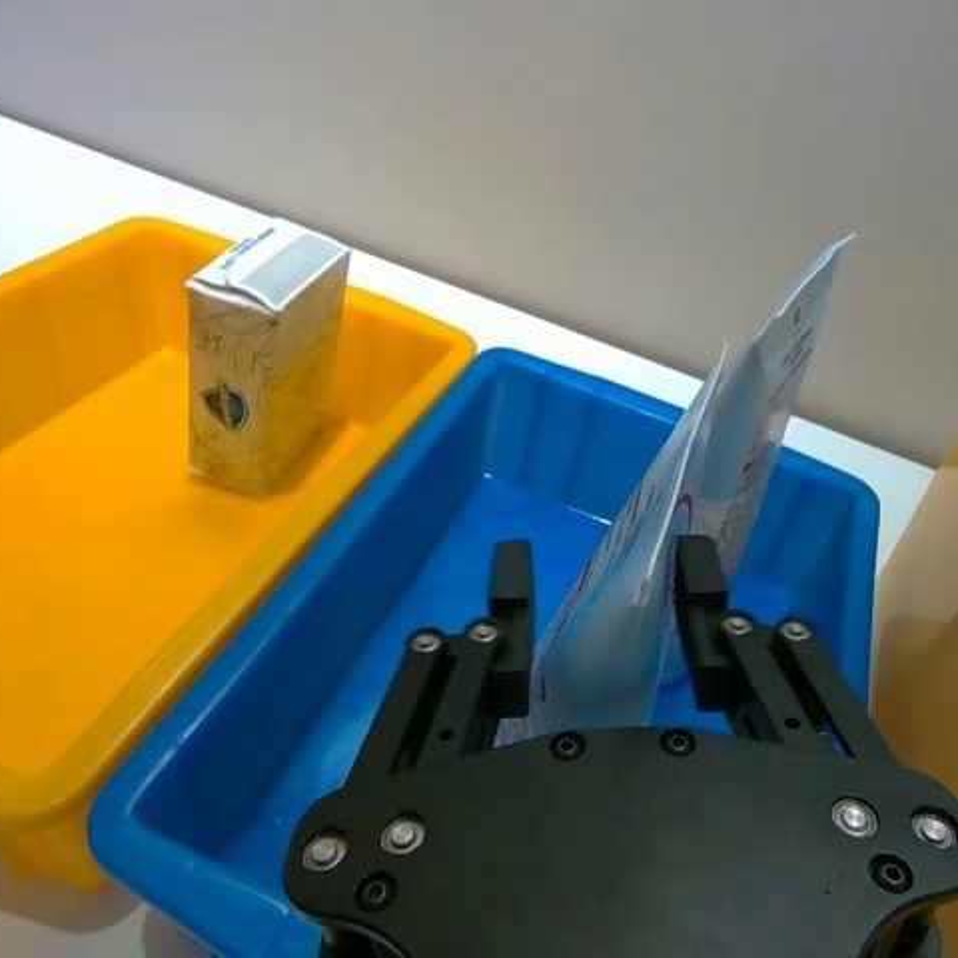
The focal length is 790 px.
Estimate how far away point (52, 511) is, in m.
0.303
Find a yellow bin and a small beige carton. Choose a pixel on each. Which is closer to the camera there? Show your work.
Yellow bin: at (58, 499), depth: about 30.8 cm
Small beige carton: at (264, 360), depth: about 27.6 cm
Depths: 27.6 < 30.8
Closer to the camera: small beige carton
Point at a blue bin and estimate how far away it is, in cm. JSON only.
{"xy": [366, 597], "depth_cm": 27.3}
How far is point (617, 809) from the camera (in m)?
0.110
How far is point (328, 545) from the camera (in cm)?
23.9
